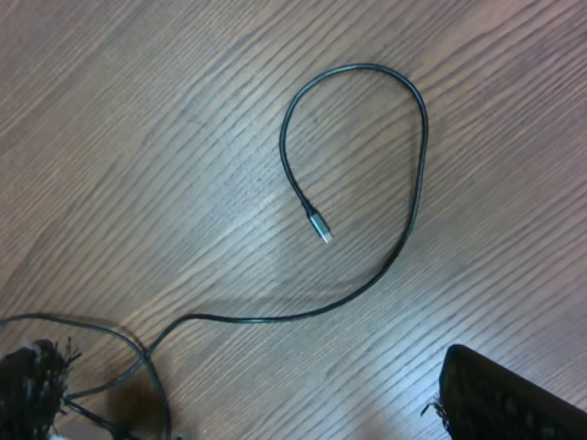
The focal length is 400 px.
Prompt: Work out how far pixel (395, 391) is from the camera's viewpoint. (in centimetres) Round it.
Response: 39 cm

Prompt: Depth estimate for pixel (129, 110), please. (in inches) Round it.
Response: 14 in

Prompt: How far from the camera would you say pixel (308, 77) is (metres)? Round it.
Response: 0.35 m

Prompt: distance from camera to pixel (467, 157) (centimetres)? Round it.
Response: 36 cm

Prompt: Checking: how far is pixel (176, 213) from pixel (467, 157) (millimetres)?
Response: 265 mm

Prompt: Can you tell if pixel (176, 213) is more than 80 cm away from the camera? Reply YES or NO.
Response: NO

